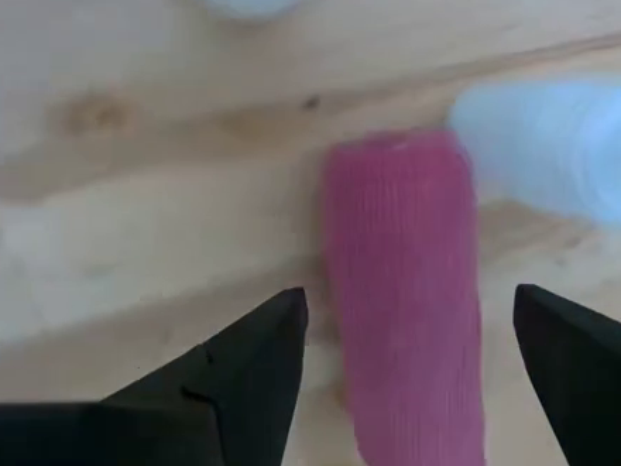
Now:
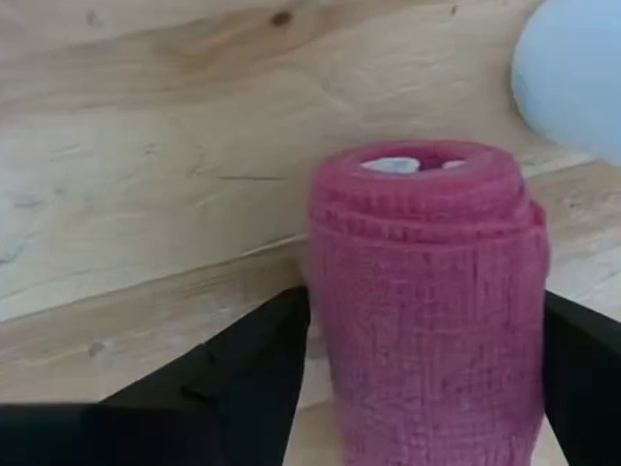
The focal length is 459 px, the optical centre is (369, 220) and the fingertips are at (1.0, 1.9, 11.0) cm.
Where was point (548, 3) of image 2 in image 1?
[465, 93]
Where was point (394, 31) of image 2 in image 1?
[381, 110]
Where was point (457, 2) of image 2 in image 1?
[418, 92]
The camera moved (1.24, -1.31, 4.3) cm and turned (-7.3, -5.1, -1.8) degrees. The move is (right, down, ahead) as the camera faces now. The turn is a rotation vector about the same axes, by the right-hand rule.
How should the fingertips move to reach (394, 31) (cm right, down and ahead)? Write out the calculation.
Same point in image 1: (381, 110)
Lens distortion: small
Corrected for the turn = (381, 110) rotated by (7.3, 5.1, 1.8) degrees = (428, 46)
Disparity in x = 428 − 394 = 34 px
Pixels from centre = 428 − 369 = 59 px
Depth = (focal length × move right − pixels from centre × move ahead) / disparity = (459 × 1.24 − 59 × 4.3) / 34 = (569.16 − 253.7) / 34 = 315.46 / 34 = 9.3 cm
Right of the camera = (x − centre x) × depth / focal length = (394 − 369) × 9.3 / 459 = 0.5 cm
Down from the camera = (y − centre y) × depth / focal length = (31 − 220) × 9.3 / 459 = -3.8 cm
Offset = (right, down, depth) − fingertips = (0.5, -3.8, 9.3) − (1.0, 1.9, 11.0) = (-0.5, -5.7, -1.7) cm
Would the fingertips close on that exact spot? no
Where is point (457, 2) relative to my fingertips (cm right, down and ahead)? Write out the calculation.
Same point in image 1: (418, 92)
Lens distortion: small
Corrected for the turn = (418, 92) rotated by (7.3, 5.1, 1.8) degrees = (468, 26)
Disparity in y = 26 − 2 = 24 px
Pixels from centre = 26 − 220 = -194 px
Depth = (focal length × move down − pixels from centre × move ahead) / disparity = (459 × (-1.31) − (-194) × 4.3) / 24 = (-601.29 − (-834.2)) / 24 = 232.91 / 24 = 9.7 cm
Right of the camera = (x − centre x) × depth / focal length = (457 − 369) × 9.7 / 459 = 1.9 cm
Down from the camera = (y − centre y) × depth / focal length = (2 − 220) × 9.7 / 459 = -4.6 cm
Offset = (right, down, depth) − fingertips = (1.9, -4.6, 9.7) − (1.0, 1.9, 11.0) = (0.9, -6.5, -1.3) cm
Would the fingertips close on that exact spot? no
